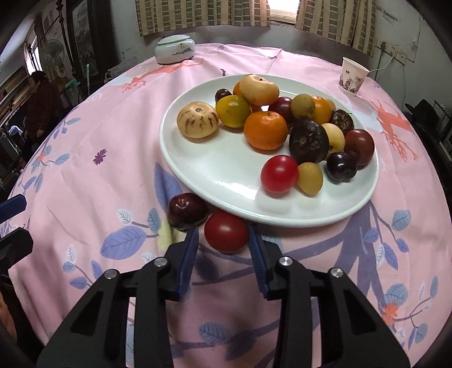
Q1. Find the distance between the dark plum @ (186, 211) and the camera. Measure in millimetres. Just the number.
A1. 124

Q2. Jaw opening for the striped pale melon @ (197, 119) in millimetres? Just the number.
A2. 44

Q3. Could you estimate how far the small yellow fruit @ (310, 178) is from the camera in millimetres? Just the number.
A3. 131

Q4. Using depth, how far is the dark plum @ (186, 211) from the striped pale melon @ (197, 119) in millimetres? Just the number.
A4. 95

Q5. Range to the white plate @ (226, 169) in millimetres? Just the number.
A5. 165

